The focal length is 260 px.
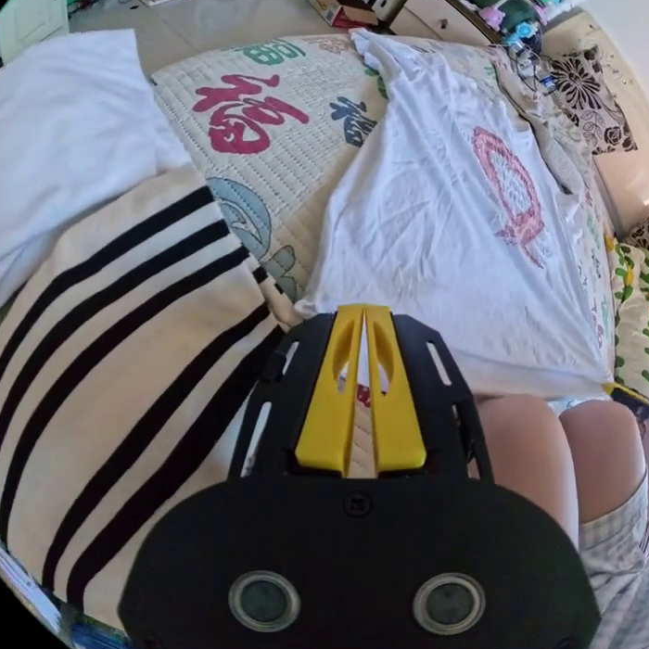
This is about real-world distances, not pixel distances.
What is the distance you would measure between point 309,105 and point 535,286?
16.58 inches

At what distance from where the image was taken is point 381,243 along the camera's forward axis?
22.8 centimetres

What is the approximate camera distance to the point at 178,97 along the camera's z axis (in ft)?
0.56

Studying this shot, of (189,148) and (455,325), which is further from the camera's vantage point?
(455,325)

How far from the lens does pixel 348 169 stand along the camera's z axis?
0.743ft

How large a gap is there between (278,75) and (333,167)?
0.14 m

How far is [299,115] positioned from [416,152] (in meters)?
0.15

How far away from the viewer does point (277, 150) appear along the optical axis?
0.674 ft

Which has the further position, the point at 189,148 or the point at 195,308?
the point at 189,148

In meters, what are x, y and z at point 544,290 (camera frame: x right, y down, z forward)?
(0.375, -0.051, 0.340)

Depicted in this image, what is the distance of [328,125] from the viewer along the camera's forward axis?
0.23 m

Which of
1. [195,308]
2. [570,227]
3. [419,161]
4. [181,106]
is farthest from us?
[570,227]

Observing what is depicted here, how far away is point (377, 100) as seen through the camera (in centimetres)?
25.6

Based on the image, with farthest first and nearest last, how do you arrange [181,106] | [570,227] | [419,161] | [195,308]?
1. [570,227]
2. [419,161]
3. [181,106]
4. [195,308]

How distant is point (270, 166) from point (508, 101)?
76.8 centimetres

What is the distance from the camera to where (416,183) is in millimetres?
251

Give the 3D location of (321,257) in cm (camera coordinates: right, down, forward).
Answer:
(-0.4, -5.6, 21.3)

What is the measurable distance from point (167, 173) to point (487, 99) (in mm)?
651

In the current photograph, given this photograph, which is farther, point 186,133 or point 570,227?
point 570,227

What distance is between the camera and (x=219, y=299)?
0.403 feet

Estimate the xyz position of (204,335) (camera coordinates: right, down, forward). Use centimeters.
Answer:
(-5.8, 0.6, 12.0)

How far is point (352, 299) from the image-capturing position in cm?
21.5
